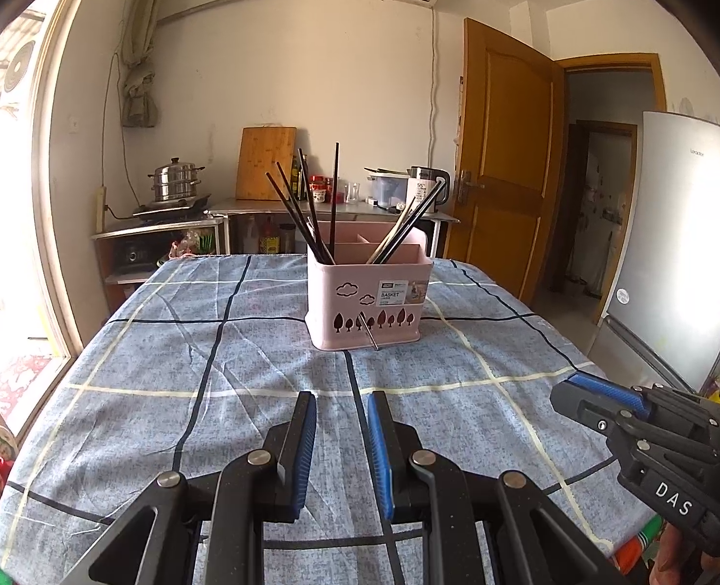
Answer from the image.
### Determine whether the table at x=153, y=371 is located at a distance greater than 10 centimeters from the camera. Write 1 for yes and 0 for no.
1

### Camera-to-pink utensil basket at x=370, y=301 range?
35.8 centimeters

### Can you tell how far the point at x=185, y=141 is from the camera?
139.0 centimeters

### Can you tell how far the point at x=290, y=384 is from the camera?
29.3 centimeters

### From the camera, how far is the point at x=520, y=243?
167.3 centimeters

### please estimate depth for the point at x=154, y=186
118.6 centimeters

